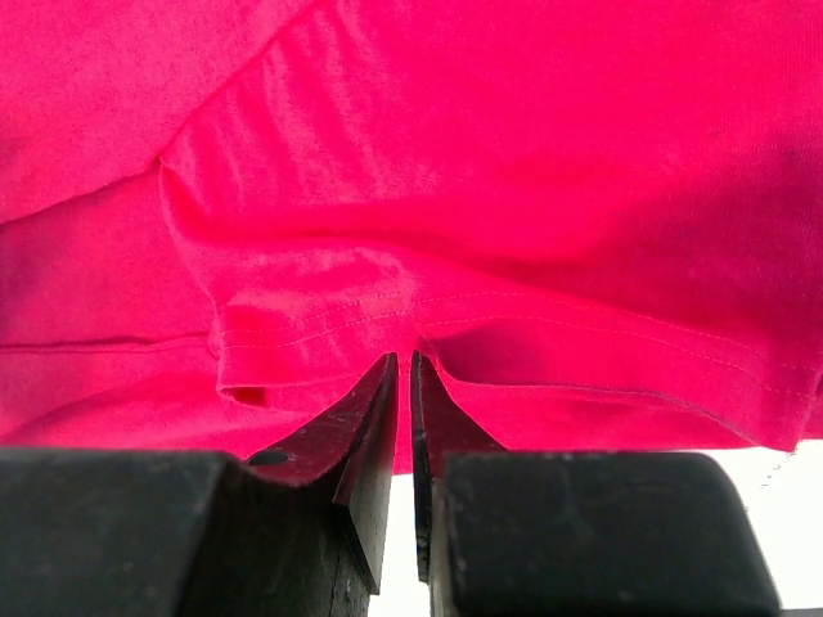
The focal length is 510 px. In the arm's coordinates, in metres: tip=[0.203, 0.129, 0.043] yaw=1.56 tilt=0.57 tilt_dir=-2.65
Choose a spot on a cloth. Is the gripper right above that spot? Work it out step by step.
Cloth: at (558, 198)
Going straight down, the gripper lands at: (412, 356)
Error right in the picture ≈ 0.039 m
Error up in the picture ≈ 0.046 m
Picture right, in the arm's axes = (cos(yaw), sin(yaw)) = (cos(1.56), sin(1.56)) = (0.011, 1.000)
Picture up, in the arm's axes = (-sin(yaw), cos(yaw)) = (-1.000, 0.011)
Move = error right × picture right + error up × picture up = 0.039 × (0.011, 1.000) + 0.046 × (-1.000, 0.011) = (-0.046, 0.040) m
Goal = tip + move = (0.203, 0.129) + (-0.046, 0.040) = (0.157, 0.169) m
Distance to move = √((-0.046)² + 0.040²) = 0.061 m
Lined up (within 0.02 m)? 0.061 ≥ 0.02, so no
